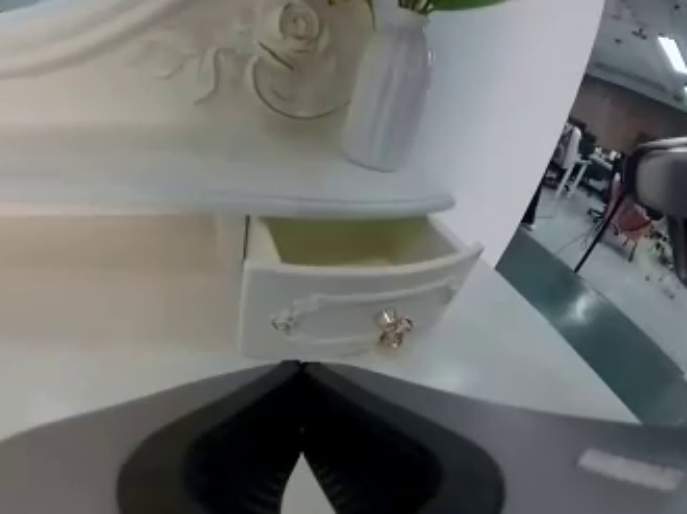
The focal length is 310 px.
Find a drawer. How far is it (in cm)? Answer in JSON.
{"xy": [327, 288], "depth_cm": 16.5}
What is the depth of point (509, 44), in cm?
38.1
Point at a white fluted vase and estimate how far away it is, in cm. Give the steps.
Pixel: (388, 98)
Edges: (357, 80), (426, 99)
Apparent size = √((426 − 357)² + (99 − 80)²) = 72 px
Real size ≈ 5.4 cm
Distance from the camera = focal length × real size / apparent size = 310 × 5.4 / 72 = 23.2 cm
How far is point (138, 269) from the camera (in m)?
0.224
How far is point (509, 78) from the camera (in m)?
0.414
